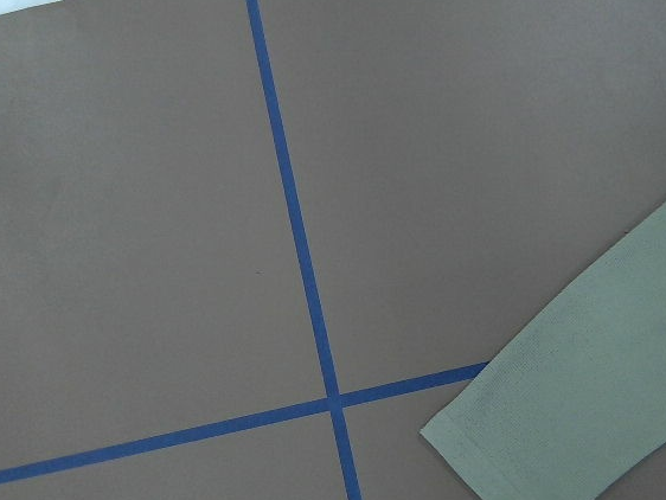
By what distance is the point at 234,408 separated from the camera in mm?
429

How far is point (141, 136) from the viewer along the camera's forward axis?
48.0 centimetres

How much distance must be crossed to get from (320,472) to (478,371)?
14.3 cm

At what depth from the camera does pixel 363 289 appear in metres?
0.441

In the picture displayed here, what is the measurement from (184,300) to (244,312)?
5.0 cm

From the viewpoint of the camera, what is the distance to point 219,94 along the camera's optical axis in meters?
0.484

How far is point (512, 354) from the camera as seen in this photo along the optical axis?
0.421 meters

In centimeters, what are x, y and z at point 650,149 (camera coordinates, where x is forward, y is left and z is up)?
(44.9, -26.2, 8.3)

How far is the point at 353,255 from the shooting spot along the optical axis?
0.447 metres

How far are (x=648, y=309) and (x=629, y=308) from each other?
1.5cm

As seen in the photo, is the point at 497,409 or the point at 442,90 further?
the point at 442,90

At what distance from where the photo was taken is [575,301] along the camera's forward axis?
426mm

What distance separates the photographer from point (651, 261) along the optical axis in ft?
1.408

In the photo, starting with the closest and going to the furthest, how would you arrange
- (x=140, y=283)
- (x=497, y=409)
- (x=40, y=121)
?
(x=497, y=409) → (x=140, y=283) → (x=40, y=121)

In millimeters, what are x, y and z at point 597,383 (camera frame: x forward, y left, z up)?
(414, -203, -102)

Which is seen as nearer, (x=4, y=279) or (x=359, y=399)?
(x=359, y=399)

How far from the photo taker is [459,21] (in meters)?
0.484

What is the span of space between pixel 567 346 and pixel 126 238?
365mm

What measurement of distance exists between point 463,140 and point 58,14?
38.1 cm

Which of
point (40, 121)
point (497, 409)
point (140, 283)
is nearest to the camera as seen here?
point (497, 409)

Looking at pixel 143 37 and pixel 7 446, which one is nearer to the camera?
pixel 7 446

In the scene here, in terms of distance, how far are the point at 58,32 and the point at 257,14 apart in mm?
181

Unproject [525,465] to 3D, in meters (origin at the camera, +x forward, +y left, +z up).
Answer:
(0.405, -0.144, -0.161)
